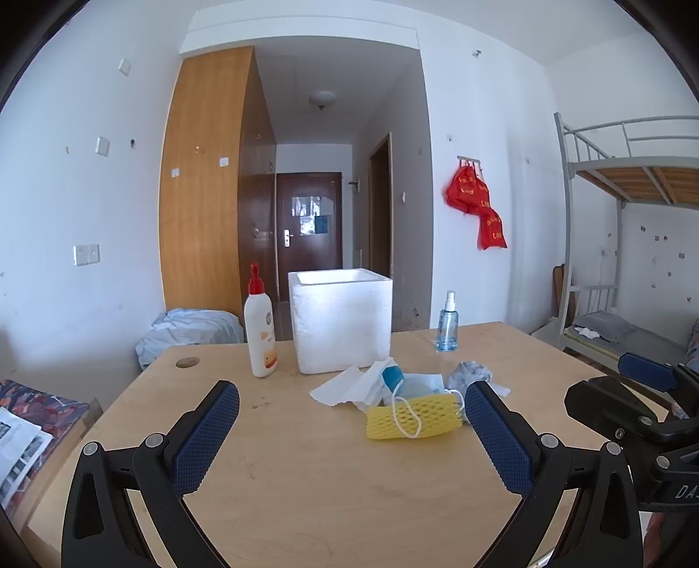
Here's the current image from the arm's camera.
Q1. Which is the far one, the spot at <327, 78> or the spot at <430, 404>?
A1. the spot at <327, 78>

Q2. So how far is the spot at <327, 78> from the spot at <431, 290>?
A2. 2.15 metres

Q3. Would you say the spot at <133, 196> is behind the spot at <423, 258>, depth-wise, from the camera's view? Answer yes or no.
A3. no

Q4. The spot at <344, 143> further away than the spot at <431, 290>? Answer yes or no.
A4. yes

